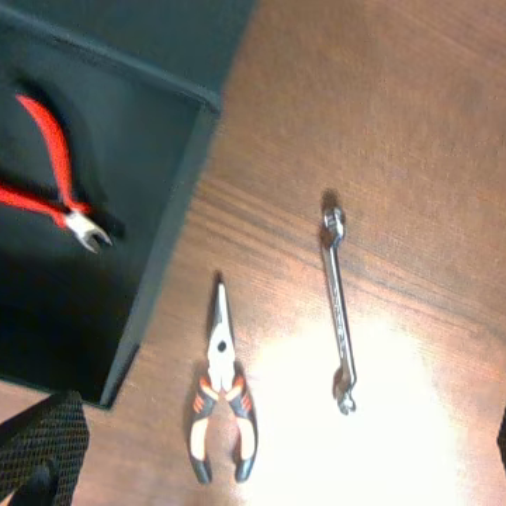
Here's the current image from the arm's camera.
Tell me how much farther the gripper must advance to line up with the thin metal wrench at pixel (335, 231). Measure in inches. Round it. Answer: 9
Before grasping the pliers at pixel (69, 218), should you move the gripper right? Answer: No.
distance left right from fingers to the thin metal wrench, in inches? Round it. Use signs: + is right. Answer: 1
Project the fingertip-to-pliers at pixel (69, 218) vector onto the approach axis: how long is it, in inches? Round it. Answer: 8
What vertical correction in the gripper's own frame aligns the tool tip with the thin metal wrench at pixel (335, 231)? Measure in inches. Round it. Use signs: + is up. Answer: -2
